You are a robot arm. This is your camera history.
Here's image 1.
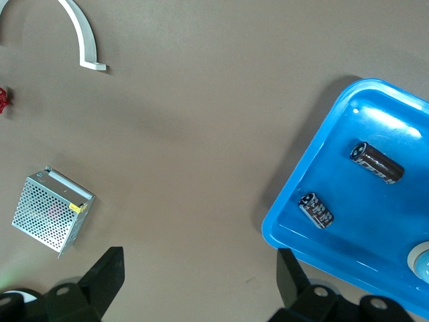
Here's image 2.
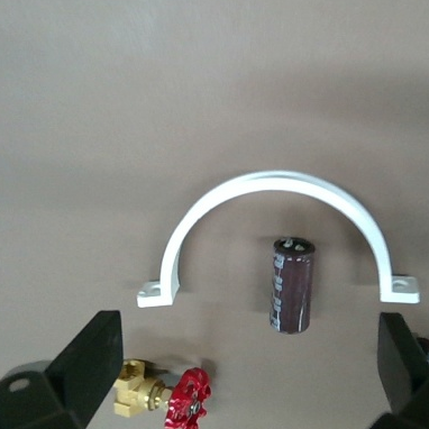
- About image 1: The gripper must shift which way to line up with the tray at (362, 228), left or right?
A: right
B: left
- A
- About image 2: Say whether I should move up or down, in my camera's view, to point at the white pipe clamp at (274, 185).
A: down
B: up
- B
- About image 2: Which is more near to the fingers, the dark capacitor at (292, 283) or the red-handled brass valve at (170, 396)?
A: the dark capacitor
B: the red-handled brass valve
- A
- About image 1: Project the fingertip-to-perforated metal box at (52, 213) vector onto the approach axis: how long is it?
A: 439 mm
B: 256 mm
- B
